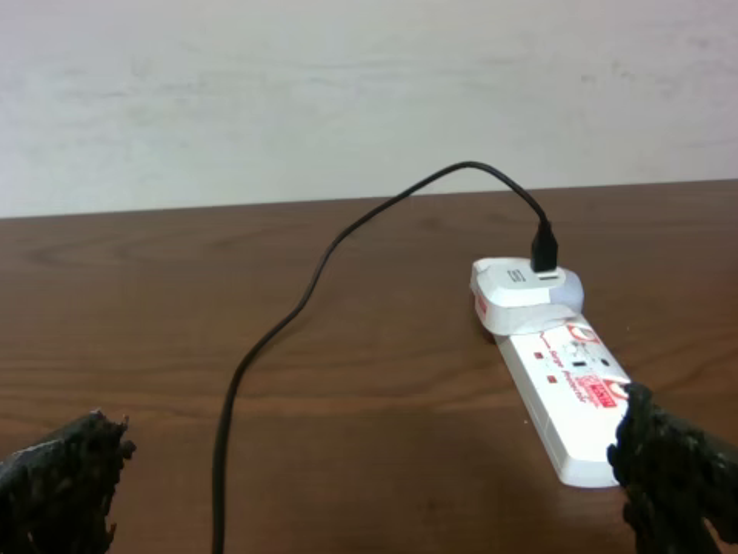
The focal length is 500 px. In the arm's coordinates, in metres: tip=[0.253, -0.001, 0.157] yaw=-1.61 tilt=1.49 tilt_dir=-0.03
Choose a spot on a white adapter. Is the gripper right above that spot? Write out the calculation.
White adapter: at (569, 377)
Where the gripper would land: below the image
Gap right in the image ≈ 0.123 m
Gap up in the image ≈ 0.171 m
Image right, in the arm's axes = (cos(yaw), sin(yaw)) = (cos(-1.61), sin(-1.61)) = (-0.039, -0.999)
Image up, in the arm's axes = (-sin(yaw), cos(yaw)) = (0.999, -0.039)
Move = gap right × image right + gap up × image up = 0.123 × (-0.039, -0.999) + 0.171 × (0.999, -0.039) = (0.166, -0.130) m
Goal = tip + move = (0.253, -0.001) + (0.166, -0.130) = (0.419, -0.131) m
Length of the move = √(0.166² + (-0.130)²) = 0.211 m
Lined up (within 0.02 m)? 0.211 ≥ 0.02, so no
